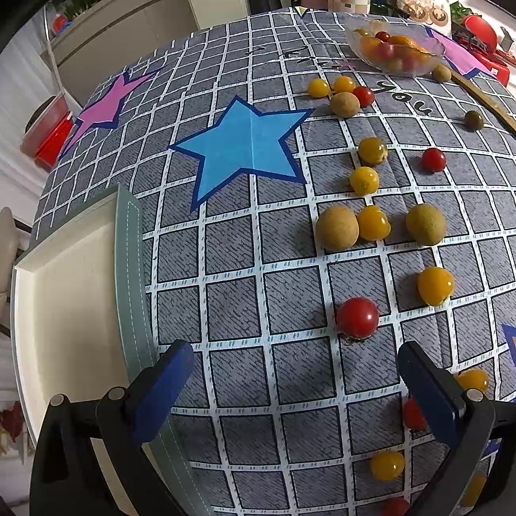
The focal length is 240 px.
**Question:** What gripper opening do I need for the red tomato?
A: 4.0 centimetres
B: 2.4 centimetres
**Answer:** B: 2.4 centimetres

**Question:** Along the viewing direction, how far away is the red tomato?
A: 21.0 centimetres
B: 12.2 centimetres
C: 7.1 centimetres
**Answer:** B: 12.2 centimetres

